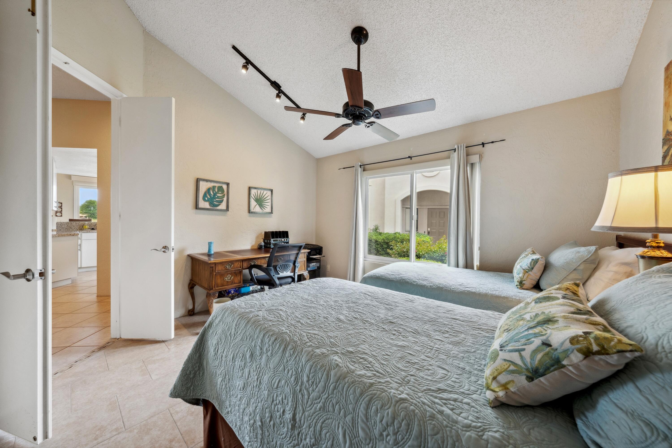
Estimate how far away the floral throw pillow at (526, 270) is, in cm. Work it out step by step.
Endpoints: (538, 254), (516, 286)
Real size ≈ 35.3 cm
Size in pixels = √((538 - 516)² + (286 - 254)²) = 39 px
Focal length ≈ 220 px
Depth = focal length · real size / size in pixels = 220 · 35.3 / 39 = 199.1 cm
